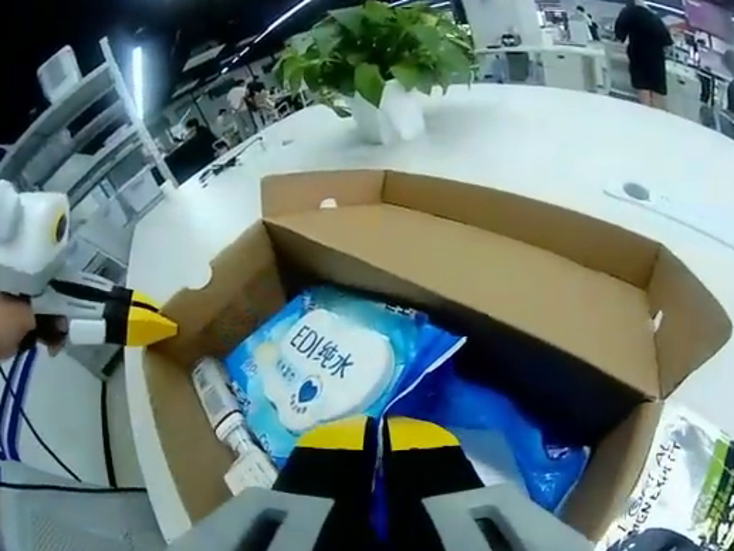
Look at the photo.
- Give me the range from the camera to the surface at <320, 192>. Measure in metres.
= 0.289
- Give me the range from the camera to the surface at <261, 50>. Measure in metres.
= 4.657
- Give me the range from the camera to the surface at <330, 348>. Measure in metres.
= 0.160
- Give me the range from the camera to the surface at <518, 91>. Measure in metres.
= 0.661
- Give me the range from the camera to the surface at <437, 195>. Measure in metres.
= 0.287
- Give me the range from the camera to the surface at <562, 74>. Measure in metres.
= 1.796
